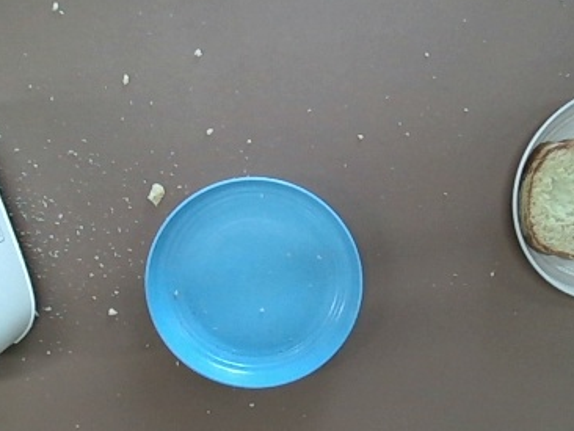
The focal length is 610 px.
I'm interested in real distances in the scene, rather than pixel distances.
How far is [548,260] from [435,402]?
0.17 m

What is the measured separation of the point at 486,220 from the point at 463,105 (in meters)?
0.11

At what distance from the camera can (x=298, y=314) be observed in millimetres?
571

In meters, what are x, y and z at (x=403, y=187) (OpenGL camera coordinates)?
(0.107, 0.025, -0.566)

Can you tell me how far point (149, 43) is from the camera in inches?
21.30

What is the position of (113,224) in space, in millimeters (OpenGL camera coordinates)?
(-162, -9, -560)

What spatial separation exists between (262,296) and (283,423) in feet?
0.44

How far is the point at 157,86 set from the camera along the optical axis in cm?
54.6

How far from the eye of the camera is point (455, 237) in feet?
1.88

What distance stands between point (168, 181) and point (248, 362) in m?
0.19

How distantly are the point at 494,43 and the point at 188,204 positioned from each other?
0.31 meters

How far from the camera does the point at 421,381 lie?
59.0 centimetres

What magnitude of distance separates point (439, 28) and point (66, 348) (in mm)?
456

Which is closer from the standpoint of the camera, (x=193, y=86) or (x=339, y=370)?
(x=193, y=86)

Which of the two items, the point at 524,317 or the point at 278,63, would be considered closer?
the point at 278,63

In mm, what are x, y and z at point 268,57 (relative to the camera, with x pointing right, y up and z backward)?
(-16, 140, -547)

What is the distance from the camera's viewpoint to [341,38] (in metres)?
0.55

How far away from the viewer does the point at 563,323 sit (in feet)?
1.93

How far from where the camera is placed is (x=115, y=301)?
1.869 ft

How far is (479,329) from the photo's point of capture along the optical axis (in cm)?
58.6
